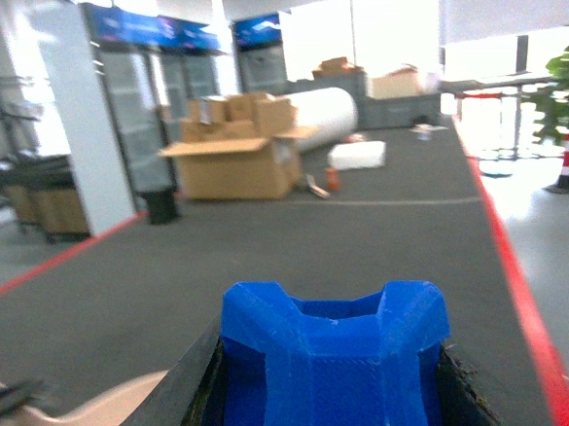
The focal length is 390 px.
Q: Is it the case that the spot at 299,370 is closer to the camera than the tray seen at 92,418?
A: Yes.
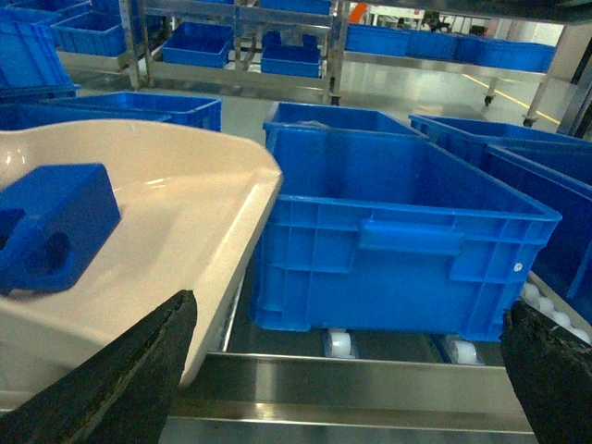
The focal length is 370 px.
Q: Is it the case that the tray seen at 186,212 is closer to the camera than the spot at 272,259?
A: Yes.
